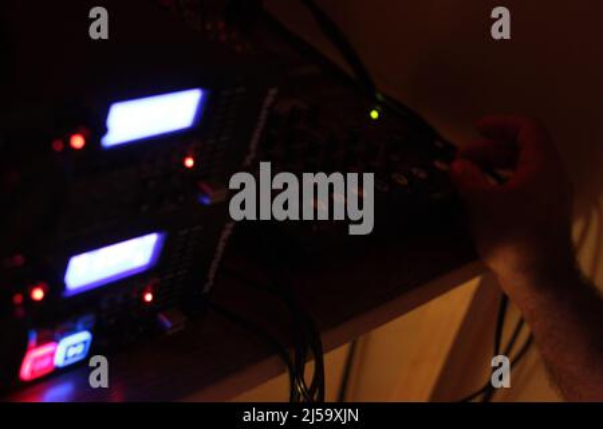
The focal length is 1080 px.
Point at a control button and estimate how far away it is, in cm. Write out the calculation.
Location: (73, 349)
Opposite edges: (55, 365), (91, 334)
Size in pixels = sqrt((91 - 55)**2 + (365 - 334)**2) = 48 px
Actual size ~ 2.9 cm
Depth = focal length * actual size / size in pixels = 1080 * 2.9 / 48 = 65.2 cm
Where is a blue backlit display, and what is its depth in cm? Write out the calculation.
Location: (152, 117)
Opposite edges: (101, 140), (203, 101)
Size in pixels = sqrt((203 - 101)**2 + (140 - 101)**2) = 109 px
Actual size ~ 6.0 cm
Depth = focal length * actual size / size in pixels = 1080 * 6.0 / 109 = 59.4 cm
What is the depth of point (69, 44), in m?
0.621
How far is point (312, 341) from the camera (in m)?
0.729
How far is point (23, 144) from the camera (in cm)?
56.0
